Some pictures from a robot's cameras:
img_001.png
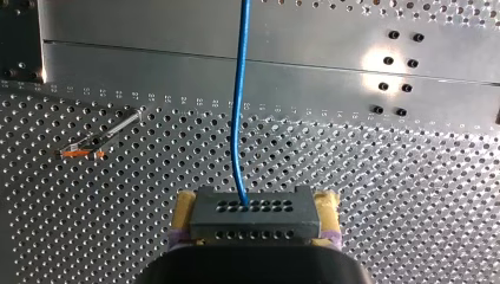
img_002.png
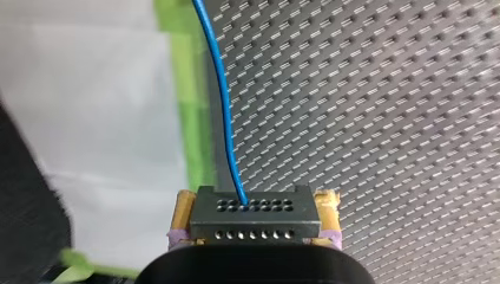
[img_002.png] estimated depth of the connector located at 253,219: 11.0 centimeters
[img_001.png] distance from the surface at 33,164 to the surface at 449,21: 55.1 centimeters
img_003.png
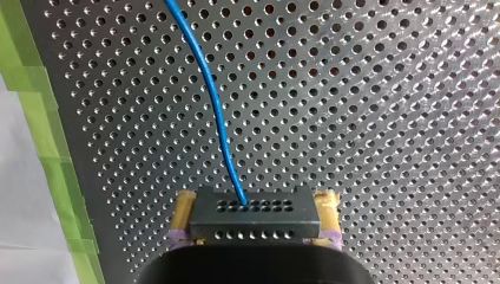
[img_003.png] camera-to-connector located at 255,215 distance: 11.2 centimeters
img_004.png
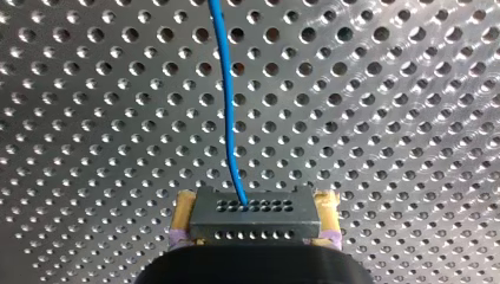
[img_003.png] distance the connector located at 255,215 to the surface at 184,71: 27.3 centimeters
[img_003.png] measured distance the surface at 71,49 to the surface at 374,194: 36.1 centimeters
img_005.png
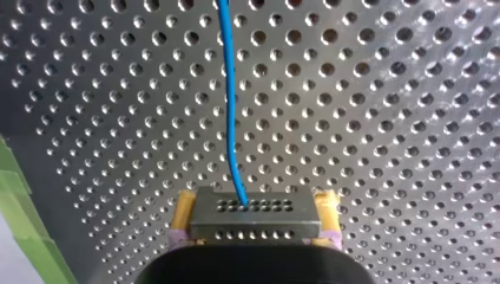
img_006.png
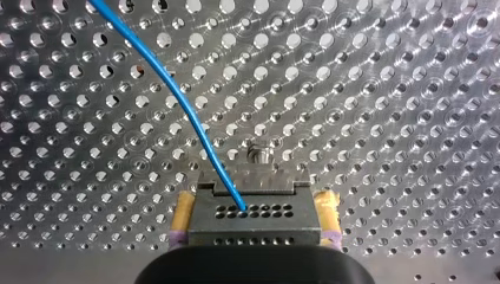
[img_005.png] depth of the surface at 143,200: 30.4 centimeters
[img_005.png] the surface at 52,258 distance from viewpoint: 38.0 centimeters
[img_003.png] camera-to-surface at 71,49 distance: 35.4 centimeters
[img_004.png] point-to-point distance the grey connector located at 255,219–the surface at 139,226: 20.7 centimeters
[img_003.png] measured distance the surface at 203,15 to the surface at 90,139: 19.0 centimeters
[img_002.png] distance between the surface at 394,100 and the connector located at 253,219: 31.0 centimeters
